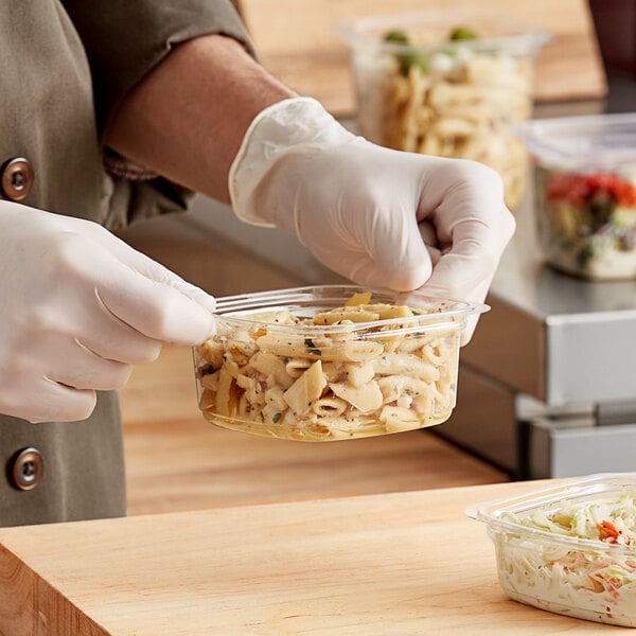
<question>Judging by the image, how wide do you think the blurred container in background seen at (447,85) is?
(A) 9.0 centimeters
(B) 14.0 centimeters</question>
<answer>(B)</answer>
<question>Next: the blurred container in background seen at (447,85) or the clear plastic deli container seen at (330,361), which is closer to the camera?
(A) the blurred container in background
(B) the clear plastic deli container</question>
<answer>(B)</answer>
